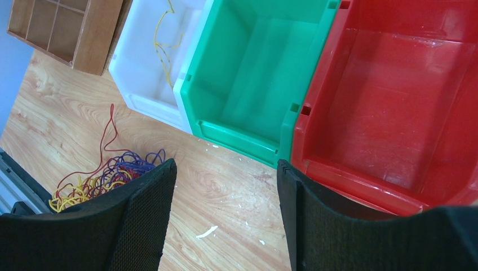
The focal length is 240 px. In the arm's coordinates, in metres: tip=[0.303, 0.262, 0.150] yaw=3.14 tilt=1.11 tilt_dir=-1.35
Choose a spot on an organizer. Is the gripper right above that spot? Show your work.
Organizer: pixel (246, 83)
Spot straight below the gripper: (280, 173)
Error right in the image: about -0.037 m
Error up in the image: about 0.111 m
Image right, in the arm's axes = (cos(yaw), sin(yaw)) = (cos(3.14), sin(3.14)) = (-1.000, 0.002)
Image up, in the arm's axes = (-sin(yaw), cos(yaw)) = (-0.002, -1.000)
Move = error right * image right + error up * image up = -0.037 * (-1.000, 0.002) + 0.111 * (-0.002, -1.000) = (0.037, -0.111) m
New position = tip + move = (0.303, 0.262) + (0.037, -0.111) = (0.340, 0.151) m
Distance to move = sqrt(0.037^2 + (-0.111)^2) = 0.117 m
Lined up (within 0.02 m)? 0.117 >= 0.02, so no
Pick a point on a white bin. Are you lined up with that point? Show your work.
White bin: pixel (136, 70)
Spot straight below the gripper: (280, 173)
Error right in the image: about -0.177 m
Error up in the image: about 0.136 m
Image right, in the arm's axes = (cos(yaw), sin(yaw)) = (cos(3.14), sin(3.14)) = (-1.000, 0.002)
Image up, in the arm's axes = (-sin(yaw), cos(yaw)) = (-0.002, -1.000)
Move = error right * image right + error up * image up = -0.177 * (-1.000, 0.002) + 0.136 * (-0.002, -1.000) = (0.177, -0.136) m
New position = tip + move = (0.303, 0.262) + (0.177, -0.136) = (0.480, 0.126) m
Distance to move = sqrt(0.177^2 + (-0.136)^2) = 0.223 m
Lined up (within 0.02 m)? 0.223 >= 0.02, so no
